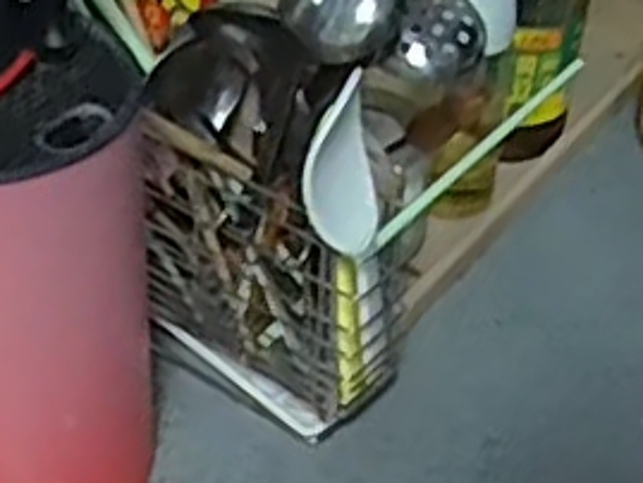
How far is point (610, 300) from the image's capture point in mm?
805

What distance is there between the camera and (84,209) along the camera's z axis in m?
0.572

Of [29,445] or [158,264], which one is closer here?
[29,445]

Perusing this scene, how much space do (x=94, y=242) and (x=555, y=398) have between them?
11.47 inches

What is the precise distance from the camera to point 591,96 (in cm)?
99.7

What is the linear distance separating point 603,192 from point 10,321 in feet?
1.404

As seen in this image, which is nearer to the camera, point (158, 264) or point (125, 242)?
point (125, 242)

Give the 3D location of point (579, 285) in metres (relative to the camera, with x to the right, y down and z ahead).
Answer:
(0.154, 0.026, 0.810)

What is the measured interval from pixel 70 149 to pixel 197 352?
23.1cm

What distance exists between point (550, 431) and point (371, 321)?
12.9 cm

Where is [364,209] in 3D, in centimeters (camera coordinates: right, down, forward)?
(2.0, -1.5, 64.8)

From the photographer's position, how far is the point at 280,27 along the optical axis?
0.610 meters

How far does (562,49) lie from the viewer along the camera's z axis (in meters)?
0.827

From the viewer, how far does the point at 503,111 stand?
843 mm

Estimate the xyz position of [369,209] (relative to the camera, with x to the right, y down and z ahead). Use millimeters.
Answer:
(23, -15, 648)

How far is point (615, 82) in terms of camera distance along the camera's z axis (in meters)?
0.987

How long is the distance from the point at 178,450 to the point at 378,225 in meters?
0.161

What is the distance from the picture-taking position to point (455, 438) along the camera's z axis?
0.716m

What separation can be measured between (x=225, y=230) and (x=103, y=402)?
11.6cm

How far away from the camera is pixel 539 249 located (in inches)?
32.29
